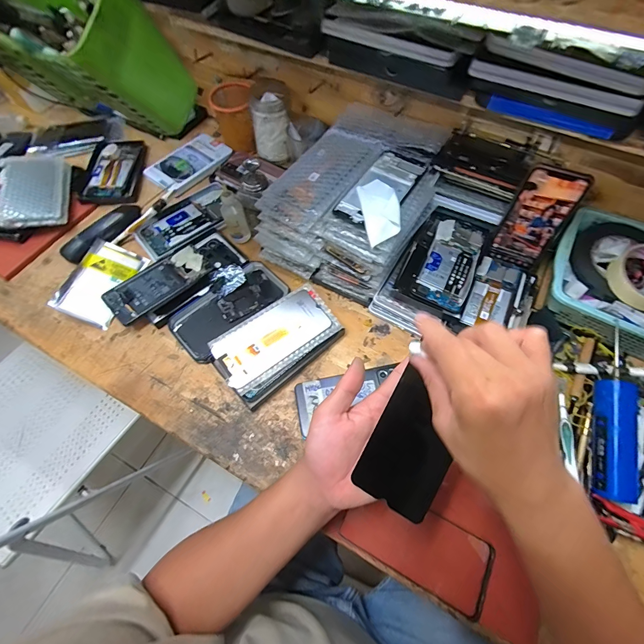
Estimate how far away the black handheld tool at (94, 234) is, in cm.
57.1
